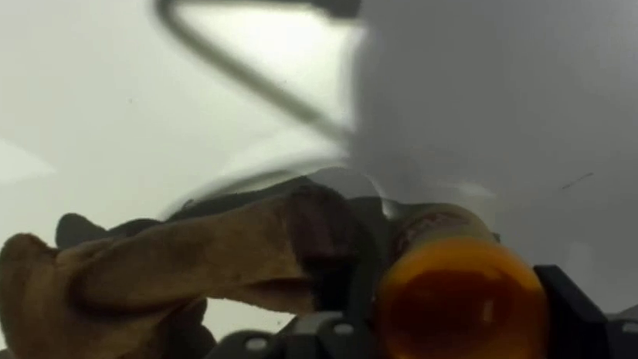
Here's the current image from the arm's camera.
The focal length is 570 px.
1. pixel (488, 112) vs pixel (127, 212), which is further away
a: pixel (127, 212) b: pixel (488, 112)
a
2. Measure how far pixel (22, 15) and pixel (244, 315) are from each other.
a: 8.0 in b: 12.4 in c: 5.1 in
c
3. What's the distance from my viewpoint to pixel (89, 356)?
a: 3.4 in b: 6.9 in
b
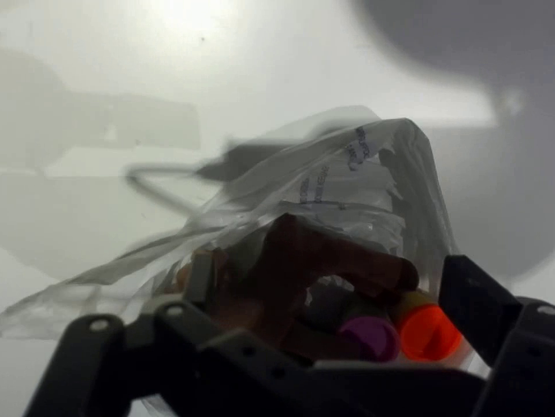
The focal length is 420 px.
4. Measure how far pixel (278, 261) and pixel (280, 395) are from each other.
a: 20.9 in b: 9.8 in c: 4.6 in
b
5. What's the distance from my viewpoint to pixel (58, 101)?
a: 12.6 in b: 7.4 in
a
